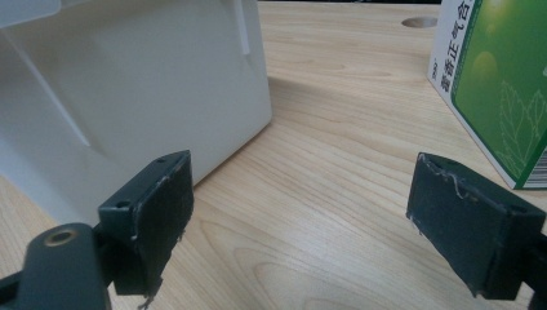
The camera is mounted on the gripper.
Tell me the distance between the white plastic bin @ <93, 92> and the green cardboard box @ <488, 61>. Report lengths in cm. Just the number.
20.9

